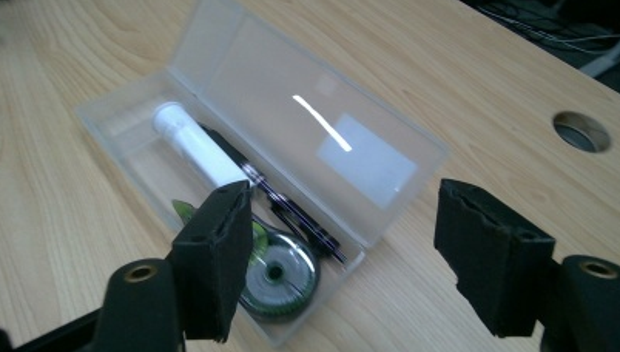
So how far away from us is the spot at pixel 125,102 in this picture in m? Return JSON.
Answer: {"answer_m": 0.266}
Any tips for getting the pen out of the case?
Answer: Grip it gently across its barrel and lift straight up so you don't drag the other items along.
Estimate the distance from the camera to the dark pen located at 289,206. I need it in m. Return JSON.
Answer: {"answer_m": 0.220}
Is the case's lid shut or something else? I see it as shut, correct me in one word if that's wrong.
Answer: Open
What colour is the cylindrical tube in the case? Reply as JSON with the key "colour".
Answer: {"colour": "white"}
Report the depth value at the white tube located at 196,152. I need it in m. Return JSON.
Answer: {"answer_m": 0.217}
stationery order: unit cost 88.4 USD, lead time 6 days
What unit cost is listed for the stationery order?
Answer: The listed unit cost is 88.4 USD.
